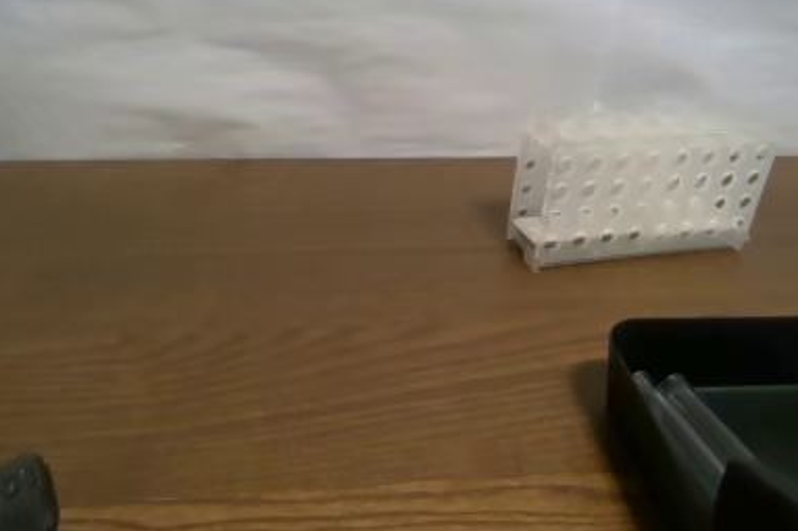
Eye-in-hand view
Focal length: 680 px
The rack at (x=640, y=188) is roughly 0.100 m across.
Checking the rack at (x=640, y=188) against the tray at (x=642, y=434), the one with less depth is the tray.
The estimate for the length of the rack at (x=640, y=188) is 0.183 m.
